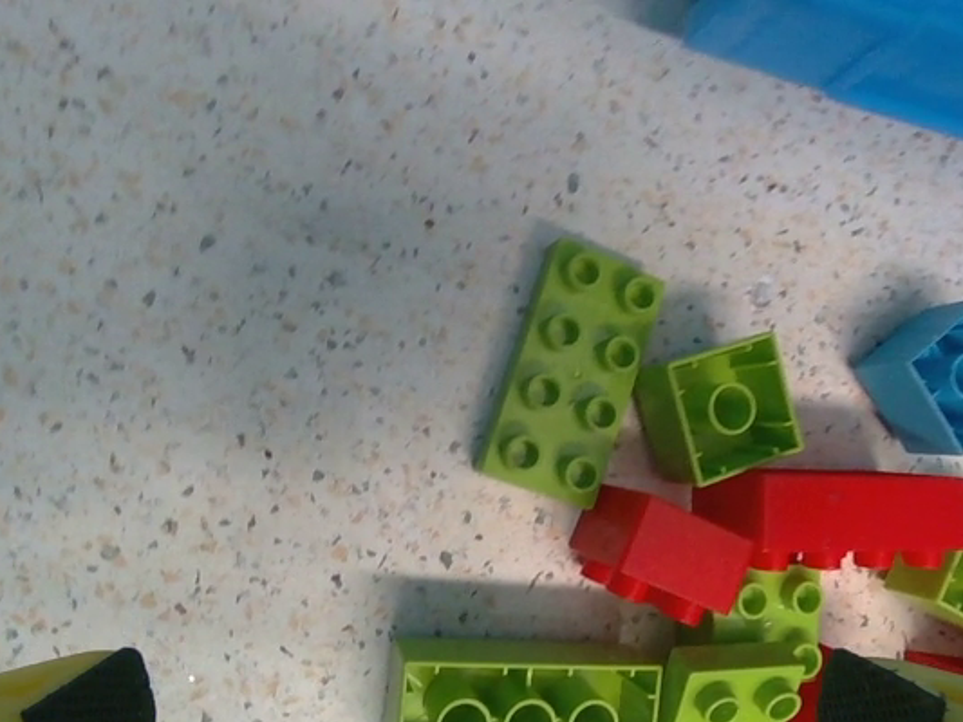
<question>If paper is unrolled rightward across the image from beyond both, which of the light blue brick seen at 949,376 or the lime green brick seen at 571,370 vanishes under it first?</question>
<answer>the lime green brick</answer>
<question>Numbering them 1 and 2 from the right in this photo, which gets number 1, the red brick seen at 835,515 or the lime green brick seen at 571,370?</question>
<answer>the red brick</answer>
